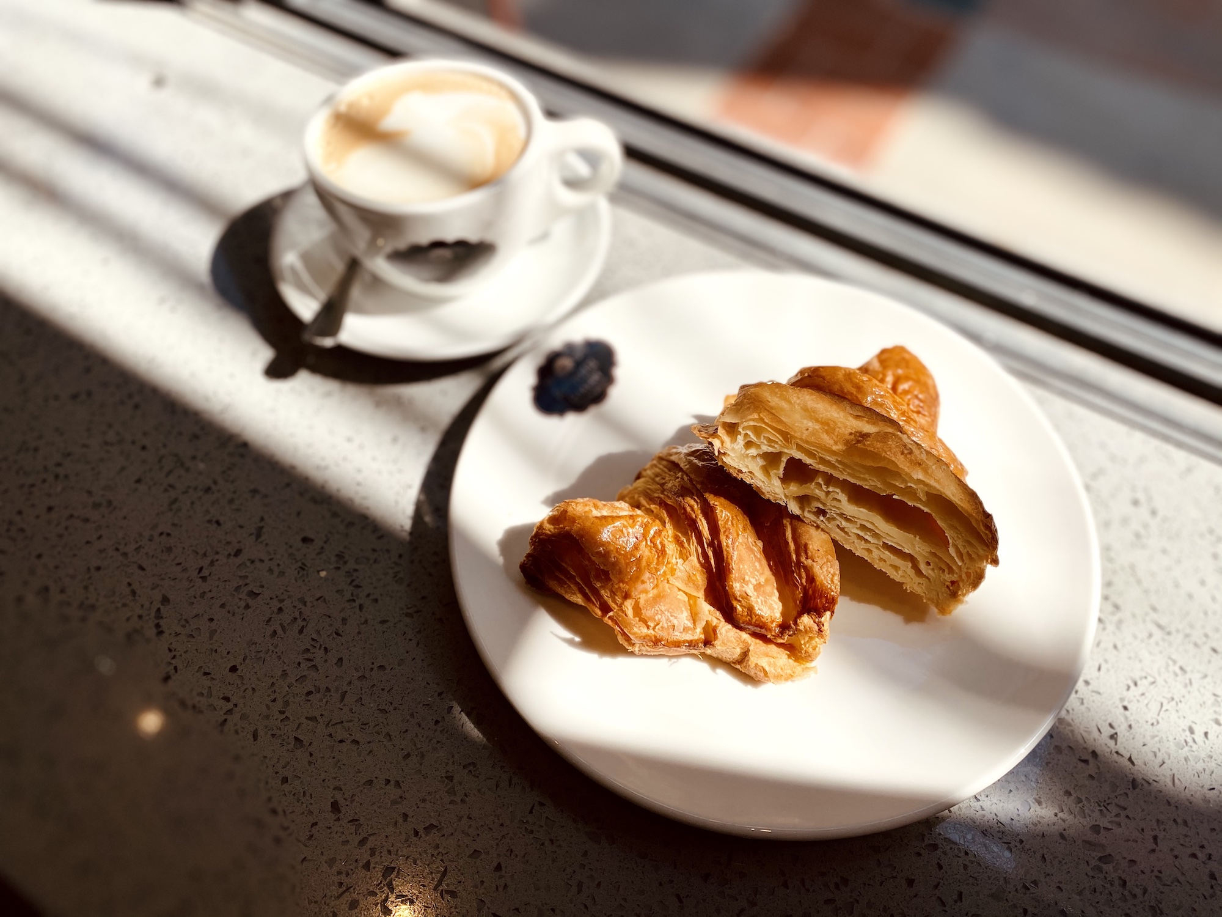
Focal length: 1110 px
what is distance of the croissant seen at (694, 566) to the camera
0.356 metres
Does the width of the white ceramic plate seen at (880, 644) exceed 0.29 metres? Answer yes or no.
No
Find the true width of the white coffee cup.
0.090 metres
